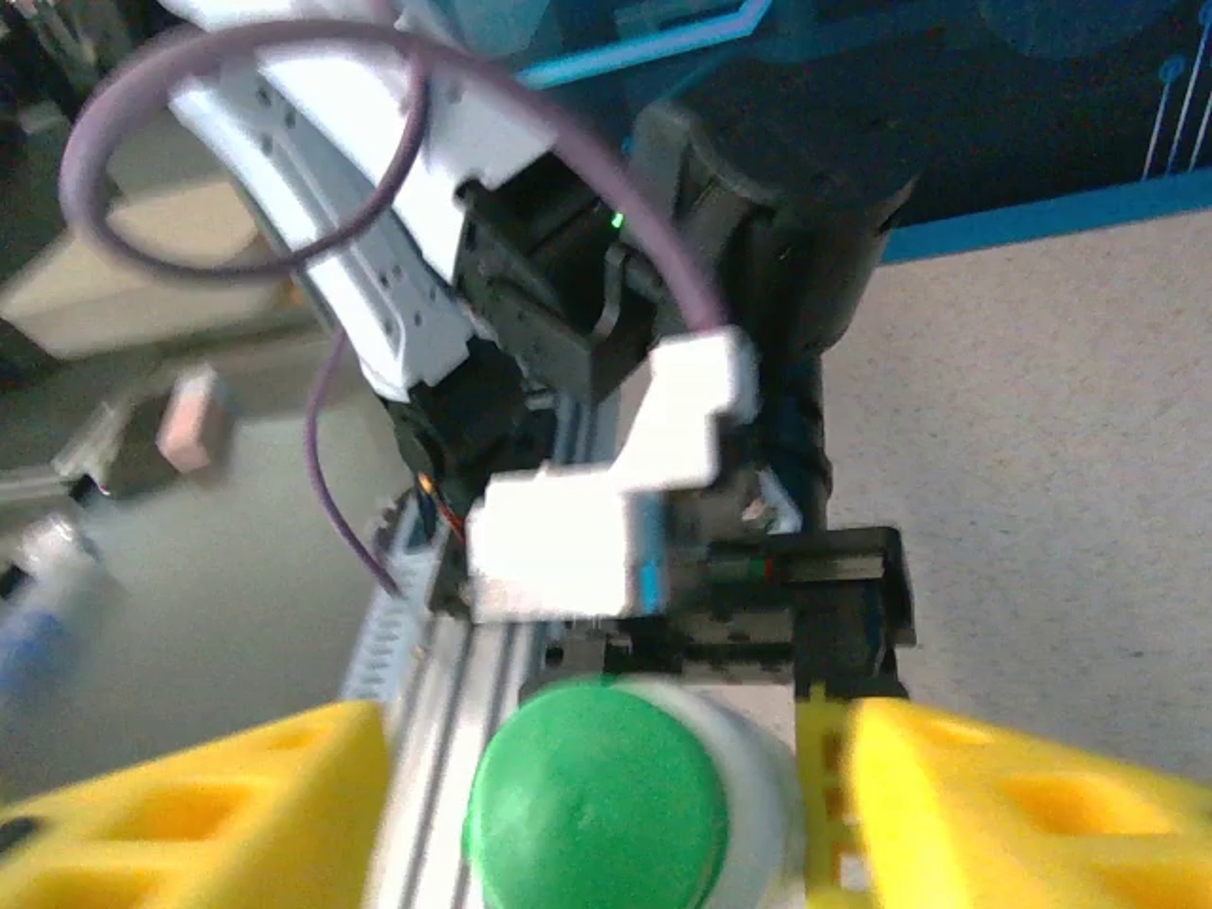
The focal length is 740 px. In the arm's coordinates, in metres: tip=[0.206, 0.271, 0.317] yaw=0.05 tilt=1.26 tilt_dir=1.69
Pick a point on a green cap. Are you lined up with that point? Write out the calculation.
Green cap: pixel (599, 809)
Where the gripper would land if it went straight down: (646, 792)
Offset right in the image ~ -0.007 m
Offset up in the image ~ -0.001 m
Image right, in the arm's axes = (cos(yaw), sin(yaw)) = (cos(0.05), sin(0.05)) = (0.999, 0.050)
Image up, in the arm's axes = (-sin(yaw), cos(yaw)) = (-0.050, 0.999)
Move = offset right * image right + offset up * image up = -0.007 * (0.999, 0.050) + (-0.001) * (-0.050, 0.999) = (-0.007, -0.001) m
Target = tip + move = (0.206, 0.271) + (-0.007, -0.001) = (0.199, 0.270) m
Distance to move = sqrt((-0.007)**2 + (-0.001)**2) = 0.007 m
Lined up (within 0.02 m)? 0.007 < 0.02, so yes
